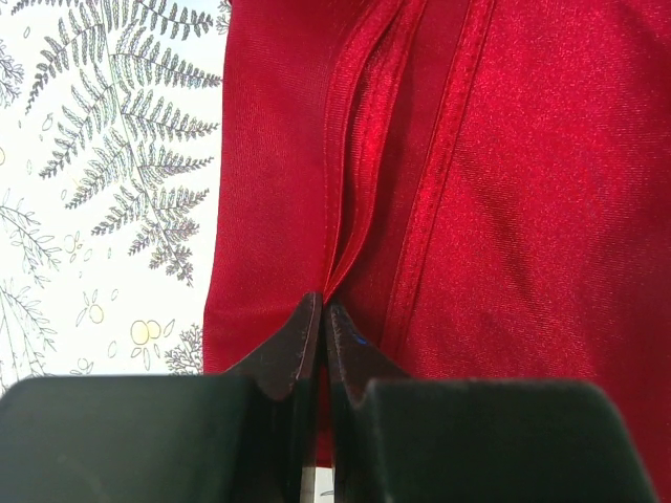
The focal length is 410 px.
| deeper object, the spot at pixel (652,353) vs the spot at pixel (145,38) | spot at pixel (145,38) |
| less depth (the spot at pixel (246,392) vs the spot at pixel (76,60)) | spot at pixel (246,392) |
| the spot at pixel (338,74) camera depth (cm) | 14 |
| the spot at pixel (221,254) vs the spot at pixel (528,345) nearer | spot at pixel (528,345) |
| distance the spot at pixel (221,254) to the spot at pixel (246,392) (cm) | 13 |
